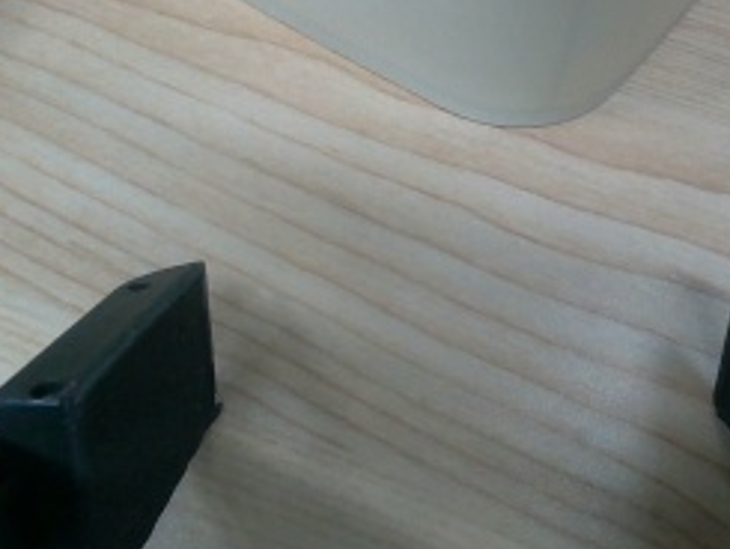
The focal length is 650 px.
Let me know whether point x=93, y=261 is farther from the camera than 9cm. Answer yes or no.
yes
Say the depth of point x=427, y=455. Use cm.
The camera is 9.9cm from point x=427, y=455.
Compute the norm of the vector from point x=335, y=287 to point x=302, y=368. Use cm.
Best guess: 1.5cm.
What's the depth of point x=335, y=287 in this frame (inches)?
About 4.4in from the camera.
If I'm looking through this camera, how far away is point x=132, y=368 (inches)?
2.8in from the camera.
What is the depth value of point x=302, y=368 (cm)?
Looks like 10.6cm.
